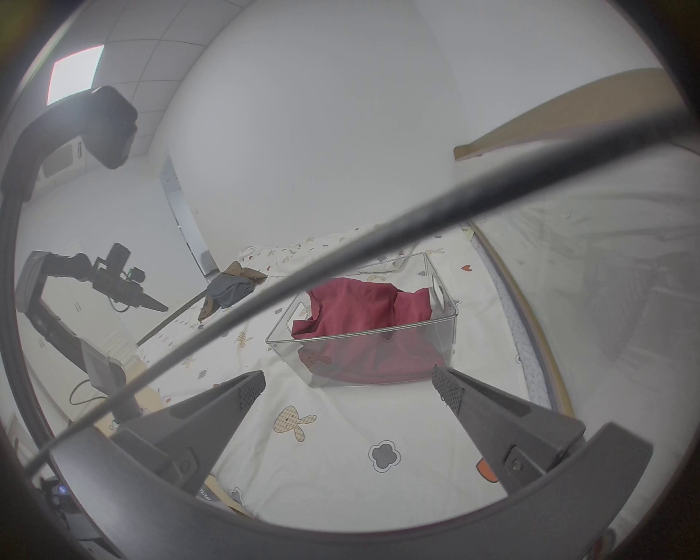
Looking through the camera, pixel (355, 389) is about 32.9 cm away.
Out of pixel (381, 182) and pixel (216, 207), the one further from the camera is pixel (216, 207).
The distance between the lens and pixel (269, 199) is 149.9 cm.
